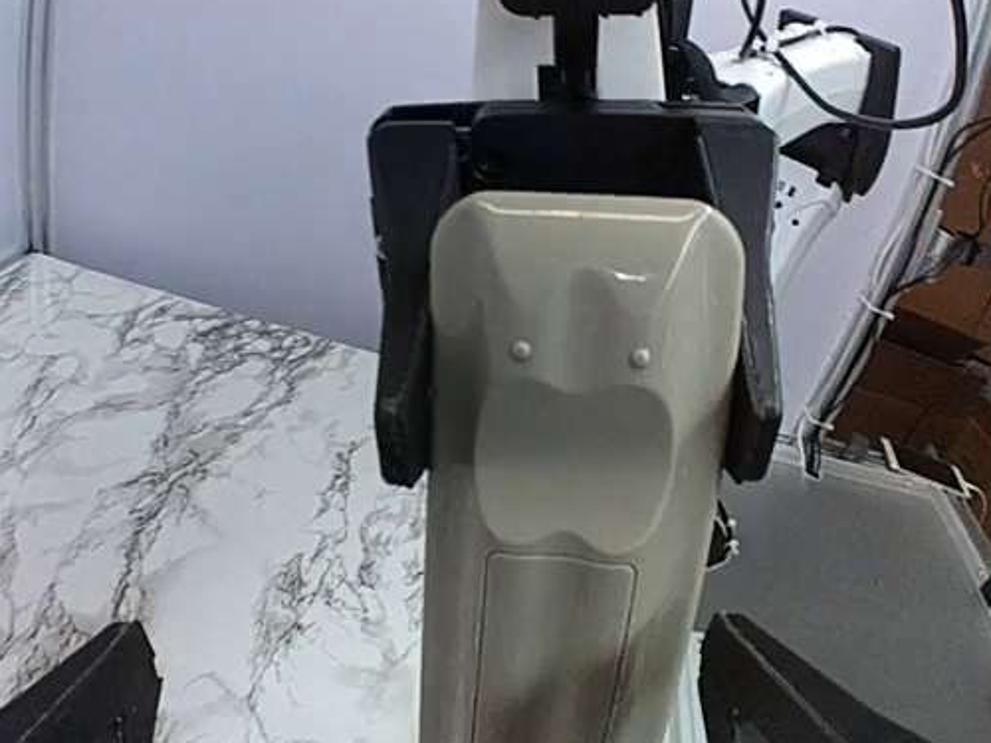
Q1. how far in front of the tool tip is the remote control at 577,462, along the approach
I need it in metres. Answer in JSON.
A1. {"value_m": 0.02}

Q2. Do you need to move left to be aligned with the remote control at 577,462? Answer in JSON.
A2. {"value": false}

